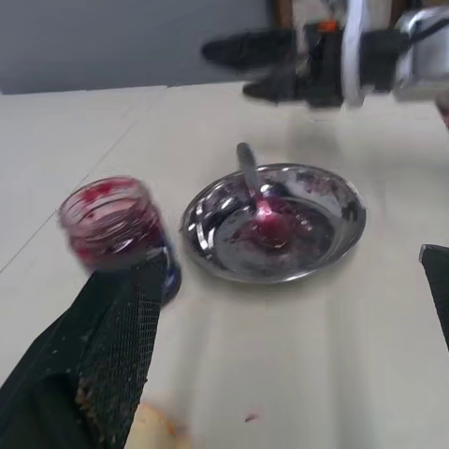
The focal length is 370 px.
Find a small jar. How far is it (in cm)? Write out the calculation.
Position in the image: (117, 238)
Edges: (79, 259), (161, 223)
Size in the image = √((161 − 79)² + (259 − 223)²) = 90 px
Real size ≈ 5.4 cm
Distance from the camera = focal length × real size ÷ size in the image = 370 × 5.4 ÷ 90 = 22.2 cm
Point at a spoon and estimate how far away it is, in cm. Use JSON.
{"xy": [270, 226], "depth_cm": 30.0}
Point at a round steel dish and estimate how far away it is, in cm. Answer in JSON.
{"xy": [328, 210], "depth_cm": 30.2}
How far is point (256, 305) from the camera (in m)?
0.249
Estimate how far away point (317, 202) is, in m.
0.310
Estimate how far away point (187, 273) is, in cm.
27.8
